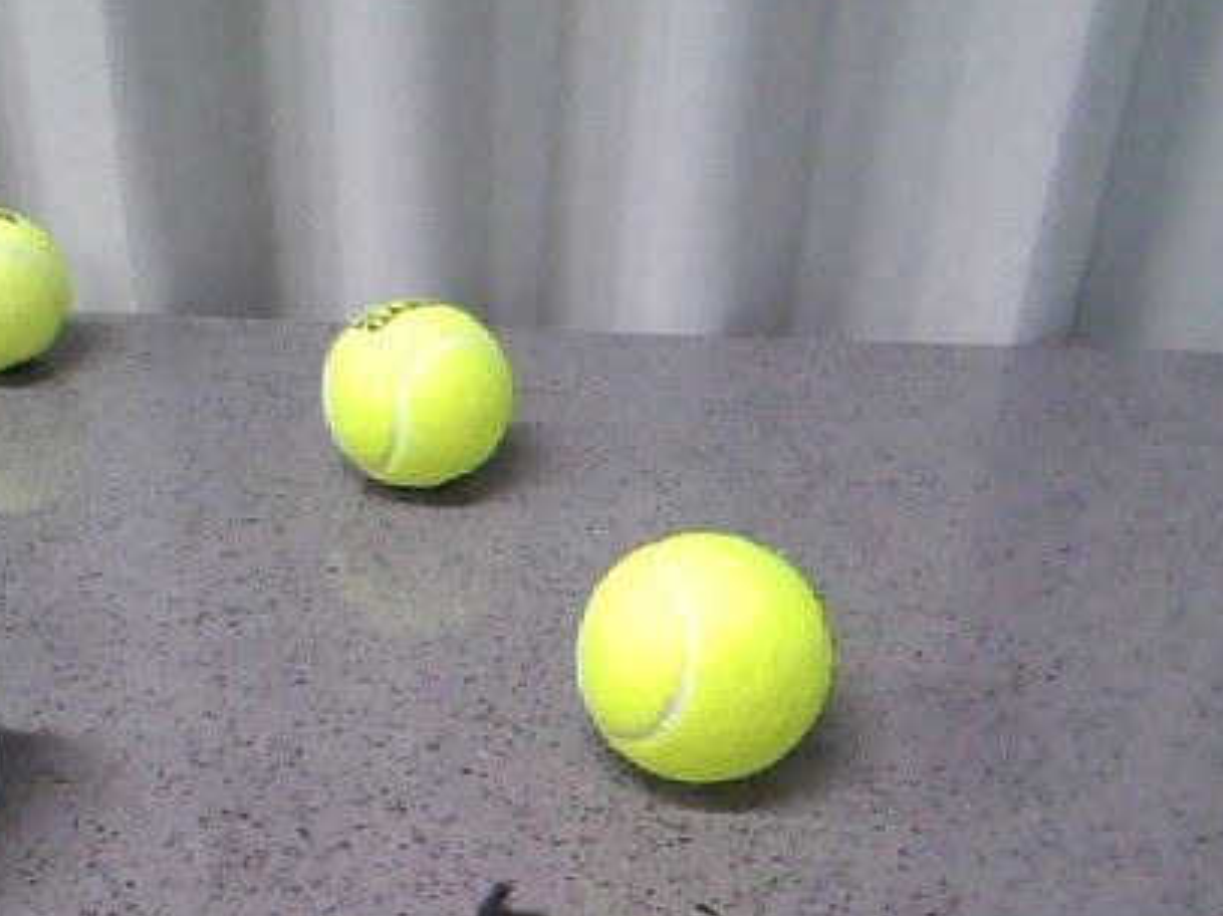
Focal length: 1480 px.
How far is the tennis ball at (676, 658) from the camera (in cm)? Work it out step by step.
Physical size ≈ 6.6 cm
Endpoints: (576, 658), (832, 658)
Apparent size = 832 - 576 = 256 px
Distance from the camera = focal length · physical size / apparent size = 1480 · 6.6 / 256 = 38.2 cm
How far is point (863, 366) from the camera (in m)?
0.641
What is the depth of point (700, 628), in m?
0.369
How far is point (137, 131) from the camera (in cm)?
63.1
